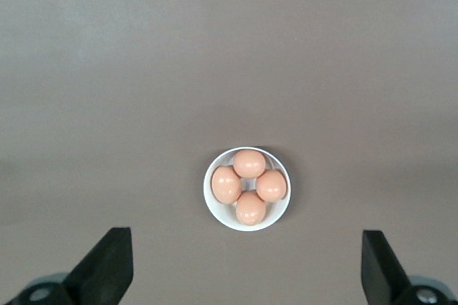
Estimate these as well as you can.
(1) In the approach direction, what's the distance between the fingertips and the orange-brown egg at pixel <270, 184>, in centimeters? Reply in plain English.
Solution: In the gripper's forward direction, the gap from the tips to the orange-brown egg at pixel <270, 184> measures 34.8 centimeters.
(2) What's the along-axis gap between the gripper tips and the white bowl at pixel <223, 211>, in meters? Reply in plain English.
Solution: Only counting the approach direction, the white bowl at pixel <223, 211> is forward of the fingertip plane by 0.367 meters.
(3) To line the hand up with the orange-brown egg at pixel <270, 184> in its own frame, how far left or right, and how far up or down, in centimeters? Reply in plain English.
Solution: The alignment correction needed for the orange-brown egg at pixel <270, 184> in gripper coordinates is 0.6 centimeters to the right and 9.9 centimeters down.
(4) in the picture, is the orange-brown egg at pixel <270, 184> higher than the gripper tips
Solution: Yes.
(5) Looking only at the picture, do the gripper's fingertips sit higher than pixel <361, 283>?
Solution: Yes.
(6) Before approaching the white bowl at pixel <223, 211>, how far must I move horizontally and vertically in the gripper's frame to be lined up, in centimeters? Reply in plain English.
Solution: The in-plane displacement from the gripper axis to the white bowl at pixel <223, 211> amounts to 5.9 centimeters to the left and 14.4 centimeters down.
